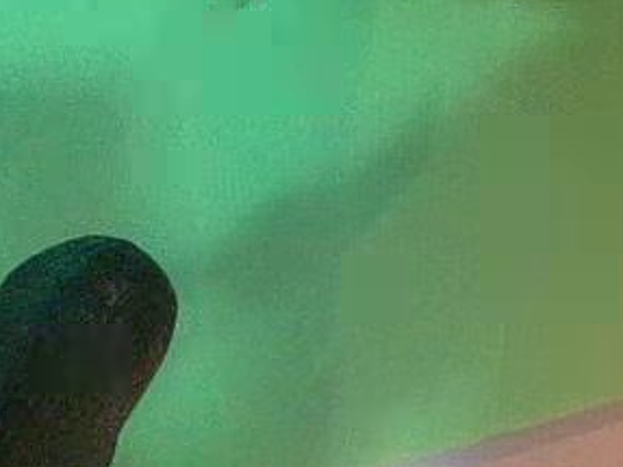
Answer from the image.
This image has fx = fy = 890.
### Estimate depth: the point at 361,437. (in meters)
Maybe 0.371 meters.

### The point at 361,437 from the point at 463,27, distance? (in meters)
Somewhere around 0.180 meters.

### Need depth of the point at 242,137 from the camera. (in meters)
Roughly 0.278 meters from the viewpoint.

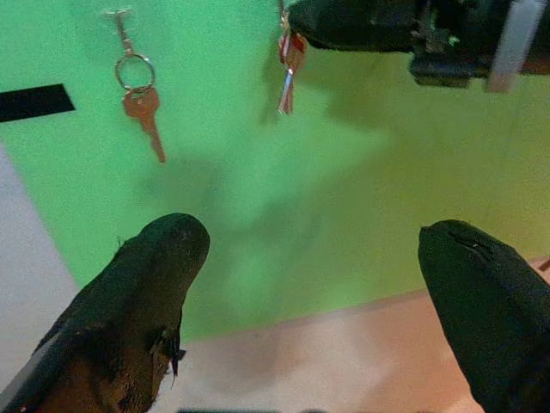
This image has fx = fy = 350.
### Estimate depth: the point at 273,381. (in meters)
Maybe 0.425 meters.

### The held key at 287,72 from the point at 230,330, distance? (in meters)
Somewhere around 0.257 meters.

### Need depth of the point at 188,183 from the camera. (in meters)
Roughly 0.264 meters from the viewpoint.

